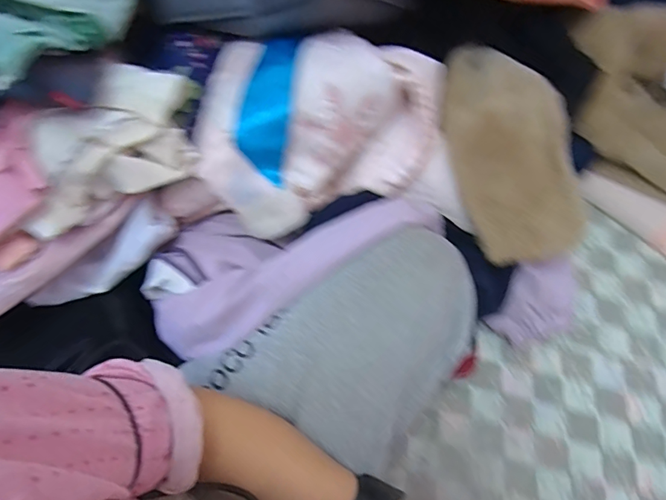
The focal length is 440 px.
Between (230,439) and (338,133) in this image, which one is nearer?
(230,439)

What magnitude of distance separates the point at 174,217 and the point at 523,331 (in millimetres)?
443

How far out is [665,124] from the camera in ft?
1.863

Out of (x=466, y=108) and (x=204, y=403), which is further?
(x=466, y=108)

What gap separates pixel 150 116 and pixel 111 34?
84 millimetres

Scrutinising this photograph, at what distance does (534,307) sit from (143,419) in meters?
0.447

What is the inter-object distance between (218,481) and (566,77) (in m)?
0.616

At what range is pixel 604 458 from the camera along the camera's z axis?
526 millimetres

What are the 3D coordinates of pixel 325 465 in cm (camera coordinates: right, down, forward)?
(-0.6, 17.9, 36.7)

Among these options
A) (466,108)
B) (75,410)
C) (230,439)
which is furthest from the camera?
(466,108)

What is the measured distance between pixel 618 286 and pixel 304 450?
494mm

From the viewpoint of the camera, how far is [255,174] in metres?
0.464

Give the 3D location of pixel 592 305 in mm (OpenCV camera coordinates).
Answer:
(351, 75, 598)

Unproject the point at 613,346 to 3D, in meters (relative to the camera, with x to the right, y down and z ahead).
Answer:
(0.366, 0.125, 0.574)

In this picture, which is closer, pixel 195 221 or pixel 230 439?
pixel 230 439

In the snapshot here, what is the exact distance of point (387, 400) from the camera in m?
0.408

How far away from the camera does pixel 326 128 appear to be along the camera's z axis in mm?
474

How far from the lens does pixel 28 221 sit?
1.296 ft

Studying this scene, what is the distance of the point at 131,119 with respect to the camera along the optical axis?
0.404 meters

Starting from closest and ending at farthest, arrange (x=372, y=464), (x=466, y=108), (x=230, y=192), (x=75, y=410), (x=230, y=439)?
(x=75, y=410) < (x=230, y=439) < (x=372, y=464) < (x=230, y=192) < (x=466, y=108)

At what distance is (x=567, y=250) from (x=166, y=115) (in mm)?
485

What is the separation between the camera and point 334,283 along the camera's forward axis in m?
0.438

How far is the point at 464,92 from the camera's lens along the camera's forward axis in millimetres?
531
